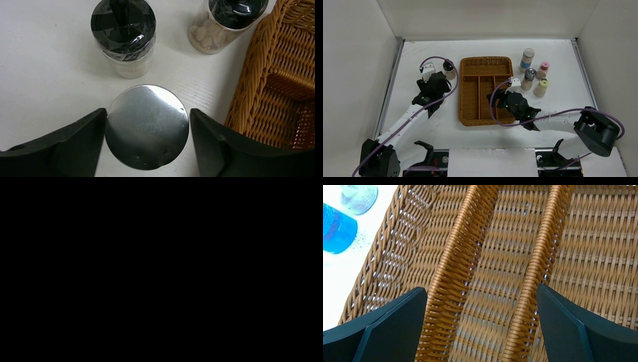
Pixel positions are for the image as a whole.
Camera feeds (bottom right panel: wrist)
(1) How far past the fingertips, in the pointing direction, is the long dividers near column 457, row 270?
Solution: 0.066 m
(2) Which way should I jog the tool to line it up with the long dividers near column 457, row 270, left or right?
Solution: left
